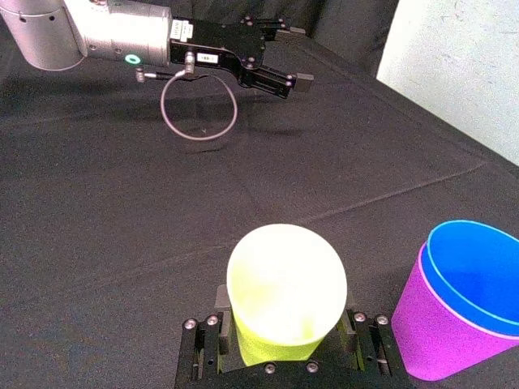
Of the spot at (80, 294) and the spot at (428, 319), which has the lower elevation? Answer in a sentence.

It's the spot at (80, 294).

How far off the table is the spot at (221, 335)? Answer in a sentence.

Its height is 78 mm.

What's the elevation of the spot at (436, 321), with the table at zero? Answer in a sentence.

It's 68 mm up.

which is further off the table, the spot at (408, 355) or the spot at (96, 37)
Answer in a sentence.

It's the spot at (96, 37).

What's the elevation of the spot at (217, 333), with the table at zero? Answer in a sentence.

It's 80 mm up.

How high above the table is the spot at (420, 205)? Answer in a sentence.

Its height is 0 mm.

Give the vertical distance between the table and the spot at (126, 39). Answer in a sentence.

Its height is 113 mm.

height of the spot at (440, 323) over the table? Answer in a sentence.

Its height is 70 mm.

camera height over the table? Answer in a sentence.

The camera is at 214 mm.

